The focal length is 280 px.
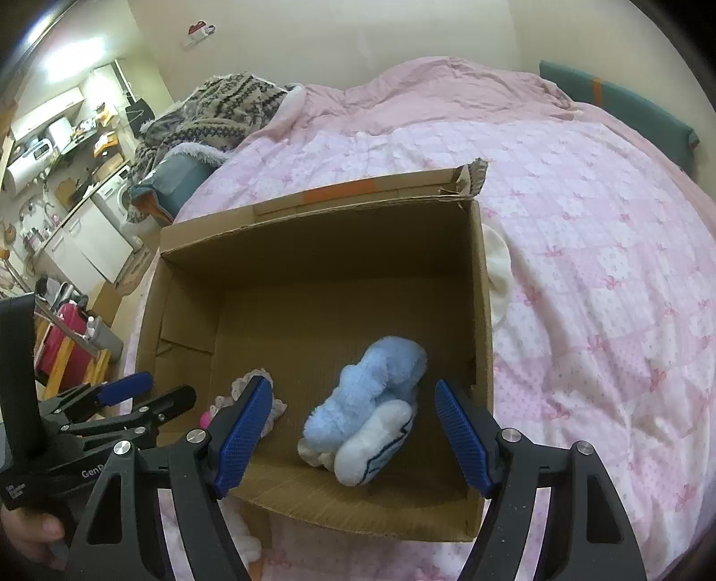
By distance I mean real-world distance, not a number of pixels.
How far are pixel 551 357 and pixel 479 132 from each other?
627 millimetres

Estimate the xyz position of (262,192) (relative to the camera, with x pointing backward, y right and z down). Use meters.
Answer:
(-0.523, -0.197, -0.249)

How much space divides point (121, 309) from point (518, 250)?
92.51 inches

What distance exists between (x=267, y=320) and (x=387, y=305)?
5.03 inches

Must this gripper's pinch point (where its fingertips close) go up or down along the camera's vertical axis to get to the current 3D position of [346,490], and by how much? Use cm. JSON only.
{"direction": "down", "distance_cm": 8.9}

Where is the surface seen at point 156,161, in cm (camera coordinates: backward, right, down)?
(-49.6, -51.6, -38.6)

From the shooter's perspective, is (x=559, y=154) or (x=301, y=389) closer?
(x=301, y=389)

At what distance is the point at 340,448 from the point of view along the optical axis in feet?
0.49

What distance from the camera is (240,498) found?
0.426 feet

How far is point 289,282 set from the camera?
0.915 feet

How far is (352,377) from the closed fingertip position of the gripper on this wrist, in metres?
0.03

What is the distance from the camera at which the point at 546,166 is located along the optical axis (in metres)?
0.39

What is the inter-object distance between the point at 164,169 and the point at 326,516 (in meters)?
0.66

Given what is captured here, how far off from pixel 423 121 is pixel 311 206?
0.63m

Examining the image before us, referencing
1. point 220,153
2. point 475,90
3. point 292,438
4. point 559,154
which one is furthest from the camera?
point 475,90

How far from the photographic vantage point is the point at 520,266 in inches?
10.64

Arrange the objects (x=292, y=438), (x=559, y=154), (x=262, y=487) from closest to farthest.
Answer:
(x=262, y=487), (x=292, y=438), (x=559, y=154)

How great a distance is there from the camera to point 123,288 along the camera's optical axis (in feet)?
5.71

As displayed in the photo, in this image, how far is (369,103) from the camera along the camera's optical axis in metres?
1.00

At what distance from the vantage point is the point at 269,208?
14.49 inches

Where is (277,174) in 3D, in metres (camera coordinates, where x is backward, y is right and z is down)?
(-0.566, -0.183, -0.316)

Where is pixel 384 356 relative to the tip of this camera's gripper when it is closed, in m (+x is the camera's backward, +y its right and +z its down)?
(-0.036, 0.016, -0.008)

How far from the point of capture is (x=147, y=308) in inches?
8.31

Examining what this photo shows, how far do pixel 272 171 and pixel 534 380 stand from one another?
65.2cm

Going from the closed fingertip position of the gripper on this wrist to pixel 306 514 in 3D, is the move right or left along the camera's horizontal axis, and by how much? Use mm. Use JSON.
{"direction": "left", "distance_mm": 29}

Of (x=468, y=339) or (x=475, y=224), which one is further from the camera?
(x=468, y=339)

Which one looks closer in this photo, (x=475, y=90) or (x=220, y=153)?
(x=220, y=153)
